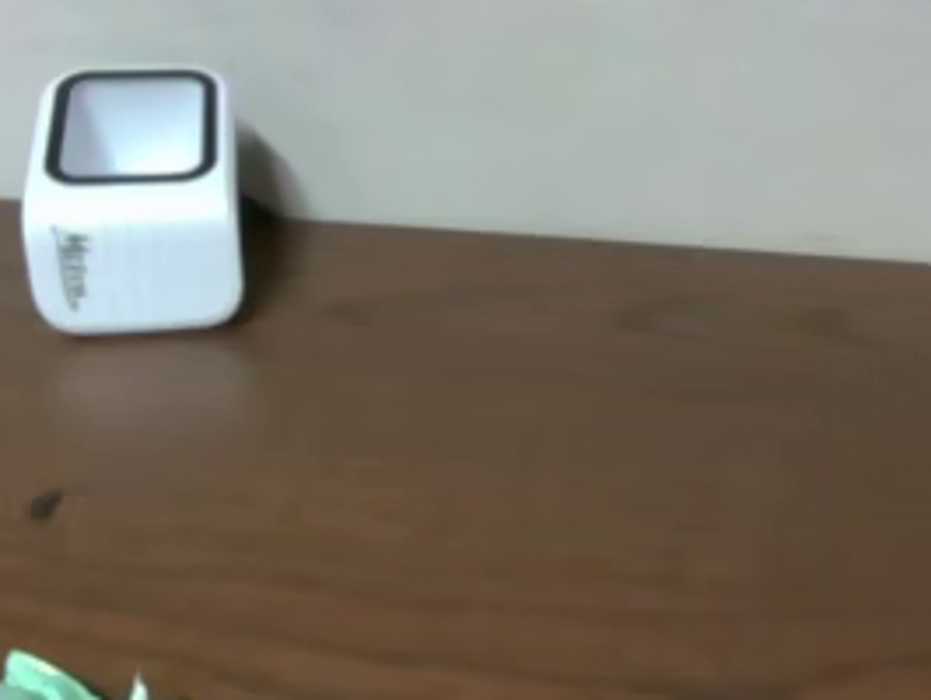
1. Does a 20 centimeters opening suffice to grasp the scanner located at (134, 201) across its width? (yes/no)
Yes
